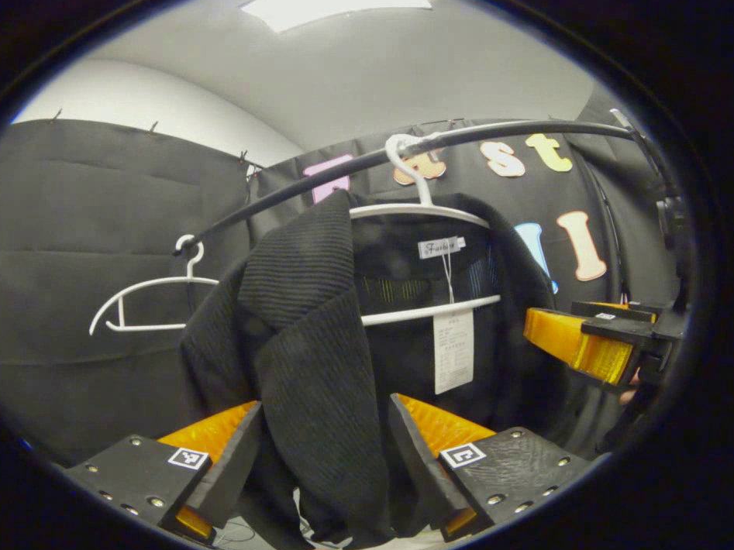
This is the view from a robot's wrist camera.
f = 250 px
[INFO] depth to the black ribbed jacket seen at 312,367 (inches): 4.6
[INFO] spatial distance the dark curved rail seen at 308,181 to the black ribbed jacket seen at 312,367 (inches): 9.7
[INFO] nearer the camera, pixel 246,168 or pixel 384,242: pixel 384,242
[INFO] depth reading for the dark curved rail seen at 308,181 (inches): 10.8
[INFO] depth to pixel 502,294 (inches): 8.7
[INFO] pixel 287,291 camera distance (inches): 5.1
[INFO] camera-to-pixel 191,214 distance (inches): 33.2
